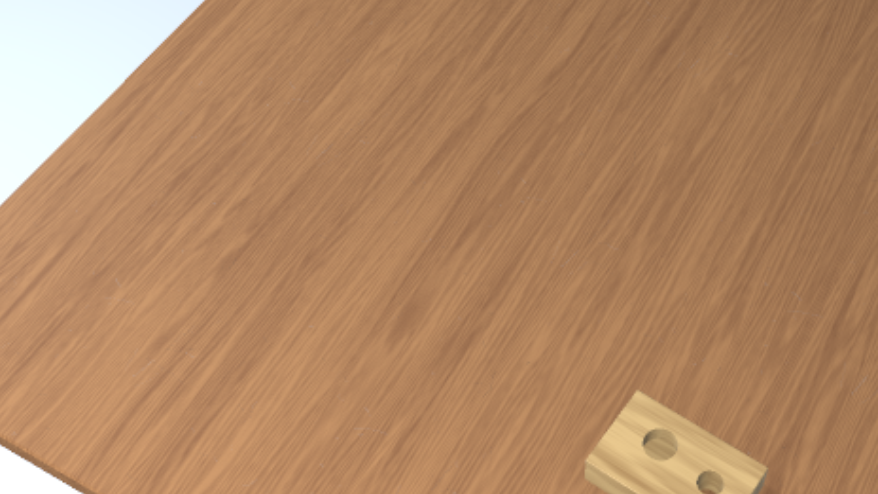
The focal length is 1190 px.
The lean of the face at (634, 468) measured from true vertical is 90°.
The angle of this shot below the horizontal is 54°.
